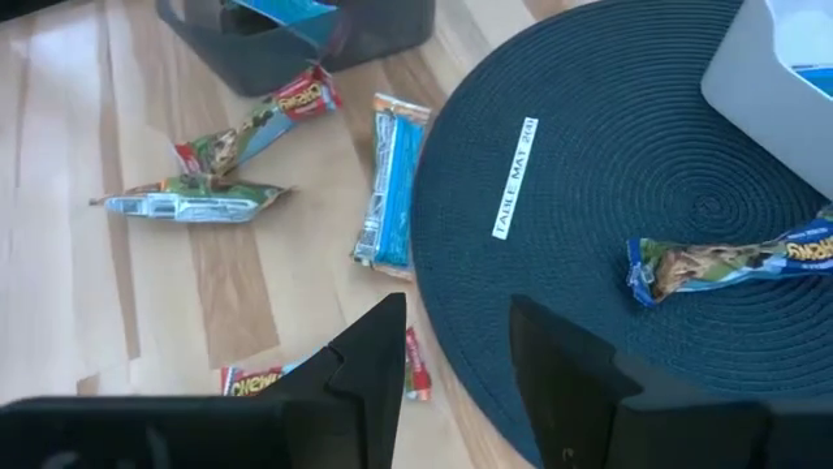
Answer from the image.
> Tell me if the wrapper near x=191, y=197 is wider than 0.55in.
yes
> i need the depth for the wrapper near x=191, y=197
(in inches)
approx. 11.6in
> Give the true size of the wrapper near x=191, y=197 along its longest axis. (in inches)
approx. 4.7in
